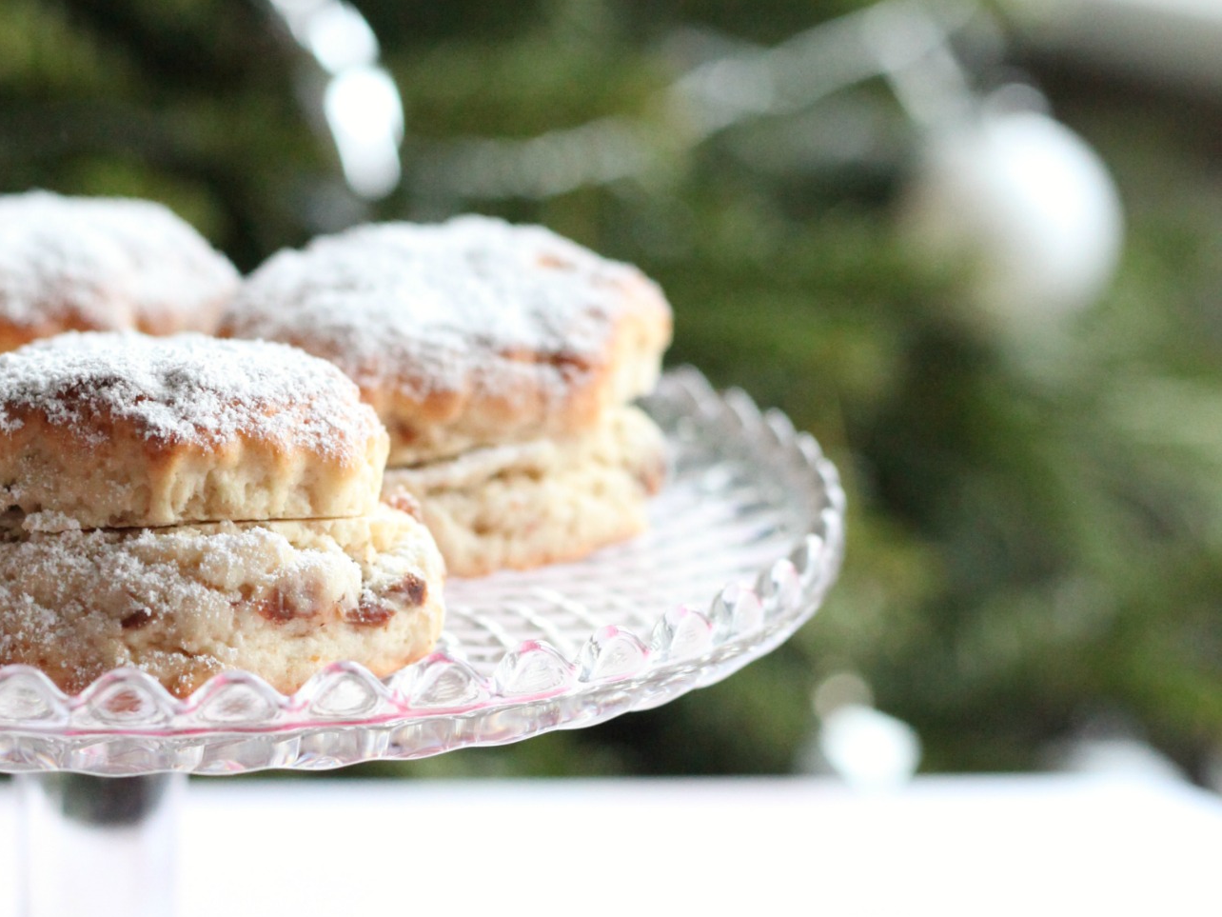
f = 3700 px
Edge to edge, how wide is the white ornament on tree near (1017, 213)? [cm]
5.4
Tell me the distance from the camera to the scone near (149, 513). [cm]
43.8
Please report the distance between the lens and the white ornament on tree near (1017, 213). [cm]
87.4
